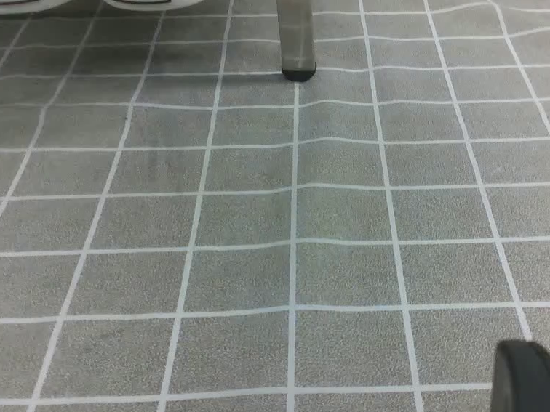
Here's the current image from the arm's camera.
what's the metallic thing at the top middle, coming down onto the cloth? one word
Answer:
Leg
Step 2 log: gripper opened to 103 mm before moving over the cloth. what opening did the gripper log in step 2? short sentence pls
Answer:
The gripper opened to 103 mm.
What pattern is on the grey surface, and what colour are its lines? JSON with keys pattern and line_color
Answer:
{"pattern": "grid", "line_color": "white"}
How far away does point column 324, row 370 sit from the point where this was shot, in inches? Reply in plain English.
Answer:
In this image, the depth of point column 324, row 370 is roughly 10.1 inches.
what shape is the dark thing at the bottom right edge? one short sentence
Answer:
It's a blocky shape with a rounded top corner.
